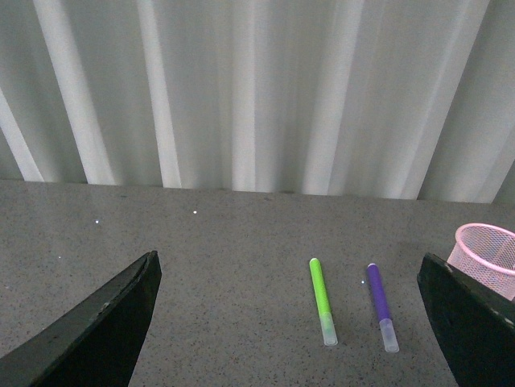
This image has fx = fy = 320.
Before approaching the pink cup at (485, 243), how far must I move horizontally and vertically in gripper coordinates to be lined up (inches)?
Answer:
right 11.7; down 7.7
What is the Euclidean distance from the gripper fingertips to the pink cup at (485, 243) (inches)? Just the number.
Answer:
17.3
